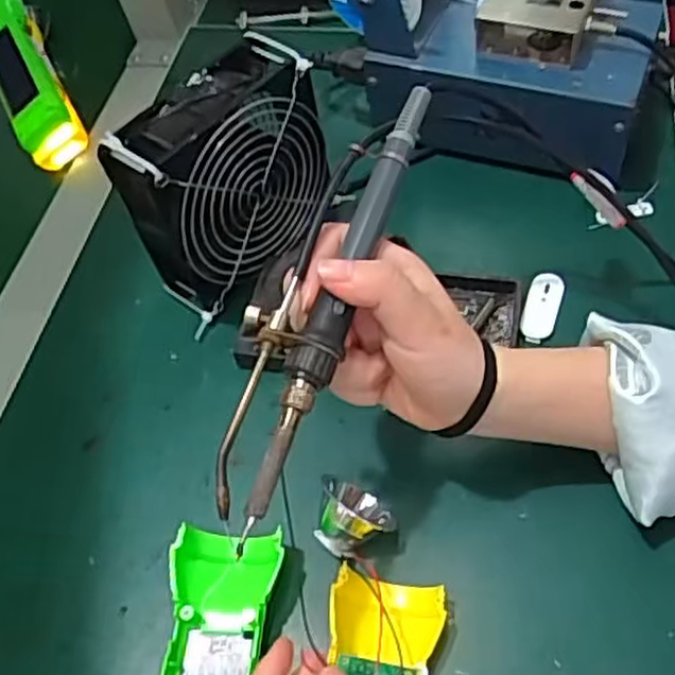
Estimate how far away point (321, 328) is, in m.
0.31
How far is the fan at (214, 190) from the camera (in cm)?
45.0
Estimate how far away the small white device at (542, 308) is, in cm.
46.1
